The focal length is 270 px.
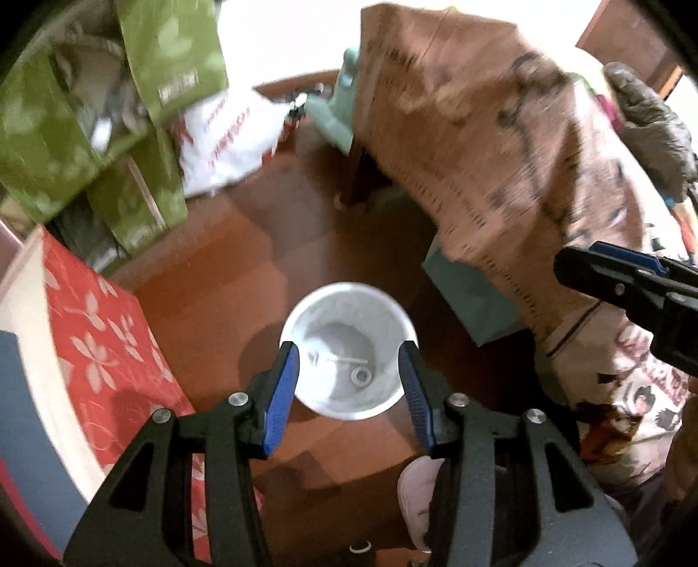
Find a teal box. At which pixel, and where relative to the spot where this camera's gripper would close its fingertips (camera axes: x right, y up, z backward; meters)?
[471,296], offset (0.253, 0.003, -0.386)

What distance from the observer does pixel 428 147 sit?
0.294 meters

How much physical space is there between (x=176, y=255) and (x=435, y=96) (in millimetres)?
597

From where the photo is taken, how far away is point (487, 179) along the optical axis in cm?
22.8

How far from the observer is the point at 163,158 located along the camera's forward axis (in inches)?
16.04

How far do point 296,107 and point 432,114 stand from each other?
1.990ft

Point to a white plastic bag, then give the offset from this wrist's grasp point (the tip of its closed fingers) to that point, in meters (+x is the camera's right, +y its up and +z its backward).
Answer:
(227, 139), offset (-0.287, 0.368, -0.387)

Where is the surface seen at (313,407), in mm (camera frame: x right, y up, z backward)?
(-45, -157, -308)

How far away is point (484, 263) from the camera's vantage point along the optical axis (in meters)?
0.273

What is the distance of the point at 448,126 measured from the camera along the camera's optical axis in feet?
0.846

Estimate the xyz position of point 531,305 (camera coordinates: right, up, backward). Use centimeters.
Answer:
(22.1, -3.0, -27.1)

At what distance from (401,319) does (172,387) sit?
1.406 ft

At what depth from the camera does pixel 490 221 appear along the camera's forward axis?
0.222 metres

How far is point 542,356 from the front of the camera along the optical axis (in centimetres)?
41.4

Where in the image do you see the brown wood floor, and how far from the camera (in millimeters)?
(244, 279), 538 millimeters

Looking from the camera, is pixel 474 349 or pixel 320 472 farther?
pixel 474 349

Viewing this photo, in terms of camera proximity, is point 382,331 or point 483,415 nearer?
point 483,415

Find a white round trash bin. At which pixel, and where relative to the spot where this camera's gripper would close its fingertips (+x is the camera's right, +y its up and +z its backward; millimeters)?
[349, 349], offset (-1, -96, -378)

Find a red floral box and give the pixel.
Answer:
(100, 349)

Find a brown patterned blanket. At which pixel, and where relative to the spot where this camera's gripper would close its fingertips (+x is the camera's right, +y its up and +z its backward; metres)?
(501,152), offset (0.149, 0.160, -0.078)

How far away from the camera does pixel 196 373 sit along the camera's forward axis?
1.479 ft

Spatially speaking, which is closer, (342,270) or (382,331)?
(382,331)

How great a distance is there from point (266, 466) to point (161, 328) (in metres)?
0.359
